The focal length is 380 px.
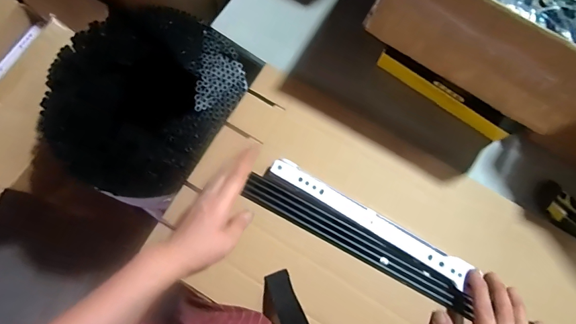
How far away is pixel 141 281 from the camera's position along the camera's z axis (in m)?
0.417

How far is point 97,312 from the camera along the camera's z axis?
1.308ft

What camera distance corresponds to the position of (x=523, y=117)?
420 mm

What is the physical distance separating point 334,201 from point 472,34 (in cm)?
24.7

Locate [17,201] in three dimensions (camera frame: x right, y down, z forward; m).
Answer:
(-0.906, 0.131, 1.247)

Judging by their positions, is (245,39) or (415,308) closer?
(415,308)

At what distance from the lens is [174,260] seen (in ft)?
1.405

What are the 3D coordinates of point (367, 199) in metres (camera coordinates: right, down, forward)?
(0.115, 0.055, 0.555)

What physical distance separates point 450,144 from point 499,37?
0.208 m

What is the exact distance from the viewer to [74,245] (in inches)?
52.24

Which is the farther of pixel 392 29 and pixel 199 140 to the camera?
pixel 199 140

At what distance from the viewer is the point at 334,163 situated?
55.6 centimetres

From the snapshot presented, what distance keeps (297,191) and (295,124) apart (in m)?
0.100

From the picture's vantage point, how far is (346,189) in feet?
1.833

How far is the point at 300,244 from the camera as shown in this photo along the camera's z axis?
1.896 ft

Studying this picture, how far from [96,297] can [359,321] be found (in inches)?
13.45

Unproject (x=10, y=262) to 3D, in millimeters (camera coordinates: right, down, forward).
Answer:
(-983, 355, 1319)

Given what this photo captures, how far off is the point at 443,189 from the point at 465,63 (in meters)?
0.196

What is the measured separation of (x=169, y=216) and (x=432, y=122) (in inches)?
15.30

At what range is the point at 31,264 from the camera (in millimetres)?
1334

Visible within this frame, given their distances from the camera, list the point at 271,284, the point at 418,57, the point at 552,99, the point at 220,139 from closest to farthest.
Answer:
the point at 552,99, the point at 418,57, the point at 271,284, the point at 220,139

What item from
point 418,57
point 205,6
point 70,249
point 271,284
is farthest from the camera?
point 70,249

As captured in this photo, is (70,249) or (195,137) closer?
(195,137)
